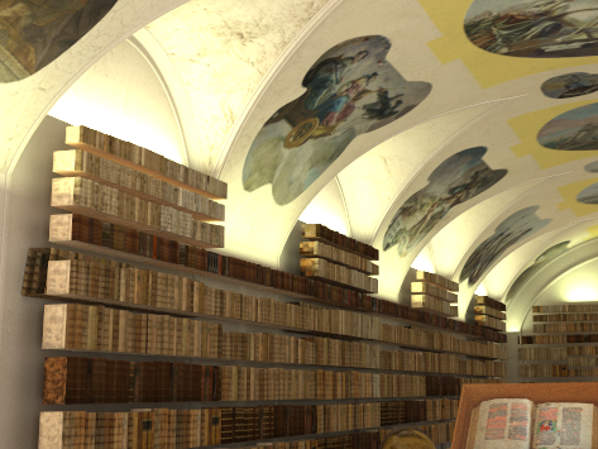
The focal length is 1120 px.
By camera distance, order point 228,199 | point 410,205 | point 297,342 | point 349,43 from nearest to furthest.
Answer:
1. point 349,43
2. point 228,199
3. point 297,342
4. point 410,205

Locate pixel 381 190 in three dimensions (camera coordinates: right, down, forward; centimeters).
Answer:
(169, -70, 2304)

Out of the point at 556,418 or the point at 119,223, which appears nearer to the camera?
the point at 556,418

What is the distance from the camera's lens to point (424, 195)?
79.2 feet

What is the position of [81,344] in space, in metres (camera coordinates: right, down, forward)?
(-2.28, 1.26, 12.17)

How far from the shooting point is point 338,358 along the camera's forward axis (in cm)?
2033

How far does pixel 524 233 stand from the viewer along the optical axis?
3335cm

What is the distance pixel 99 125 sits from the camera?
45.8 ft

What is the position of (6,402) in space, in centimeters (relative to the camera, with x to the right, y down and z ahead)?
(-299, 182, 1200)

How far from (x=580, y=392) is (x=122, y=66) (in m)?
7.91

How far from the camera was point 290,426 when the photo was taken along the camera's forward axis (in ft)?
58.6

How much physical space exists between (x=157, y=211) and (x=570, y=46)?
7.99 m

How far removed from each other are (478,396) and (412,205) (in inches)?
590

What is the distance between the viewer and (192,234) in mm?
14819

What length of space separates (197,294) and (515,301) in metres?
26.6

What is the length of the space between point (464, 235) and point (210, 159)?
15239mm

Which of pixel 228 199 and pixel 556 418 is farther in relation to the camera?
pixel 228 199

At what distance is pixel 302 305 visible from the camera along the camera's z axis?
64.7ft

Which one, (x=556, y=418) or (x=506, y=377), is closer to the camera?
(x=556, y=418)

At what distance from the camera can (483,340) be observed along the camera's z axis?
37.1m

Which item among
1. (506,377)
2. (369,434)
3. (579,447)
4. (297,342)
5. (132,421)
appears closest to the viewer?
(579,447)

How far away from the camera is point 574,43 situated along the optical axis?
1797cm

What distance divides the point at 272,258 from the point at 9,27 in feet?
28.7
